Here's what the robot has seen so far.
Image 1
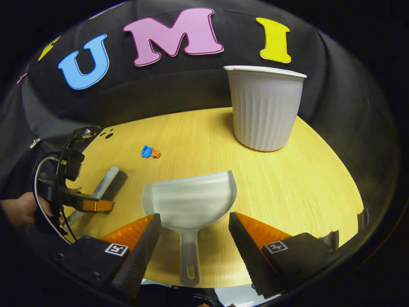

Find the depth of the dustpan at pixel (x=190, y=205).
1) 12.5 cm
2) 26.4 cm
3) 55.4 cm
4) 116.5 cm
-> 2)
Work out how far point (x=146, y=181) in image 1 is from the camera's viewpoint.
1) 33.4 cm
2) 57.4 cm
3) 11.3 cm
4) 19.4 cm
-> 1)
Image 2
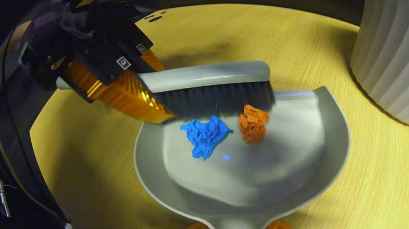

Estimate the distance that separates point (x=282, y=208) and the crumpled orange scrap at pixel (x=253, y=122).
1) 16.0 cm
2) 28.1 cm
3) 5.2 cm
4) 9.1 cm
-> 4)
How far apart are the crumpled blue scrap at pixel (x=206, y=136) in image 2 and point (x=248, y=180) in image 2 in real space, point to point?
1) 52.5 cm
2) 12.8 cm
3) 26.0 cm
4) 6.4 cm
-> 4)
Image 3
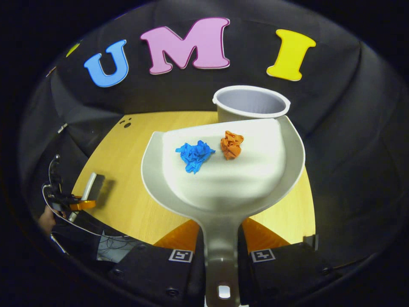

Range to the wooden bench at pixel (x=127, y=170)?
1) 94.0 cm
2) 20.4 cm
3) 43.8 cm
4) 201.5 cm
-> 3)
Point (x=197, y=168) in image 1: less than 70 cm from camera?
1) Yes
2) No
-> 1)
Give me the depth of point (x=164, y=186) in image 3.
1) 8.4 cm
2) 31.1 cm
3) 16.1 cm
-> 3)
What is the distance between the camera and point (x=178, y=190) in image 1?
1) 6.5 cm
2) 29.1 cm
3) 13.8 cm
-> 2)
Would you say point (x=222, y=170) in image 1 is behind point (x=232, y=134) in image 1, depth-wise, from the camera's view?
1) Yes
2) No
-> 2)
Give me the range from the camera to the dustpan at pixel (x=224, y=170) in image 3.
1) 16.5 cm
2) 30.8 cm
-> 1)
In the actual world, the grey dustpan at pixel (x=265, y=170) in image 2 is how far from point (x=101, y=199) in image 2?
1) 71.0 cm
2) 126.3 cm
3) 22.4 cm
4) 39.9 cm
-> 3)
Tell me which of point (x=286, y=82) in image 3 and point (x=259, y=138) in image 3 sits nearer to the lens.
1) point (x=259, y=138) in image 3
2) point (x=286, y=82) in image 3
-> 1)
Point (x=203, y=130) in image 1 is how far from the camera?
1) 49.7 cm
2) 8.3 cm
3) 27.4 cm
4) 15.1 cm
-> 1)
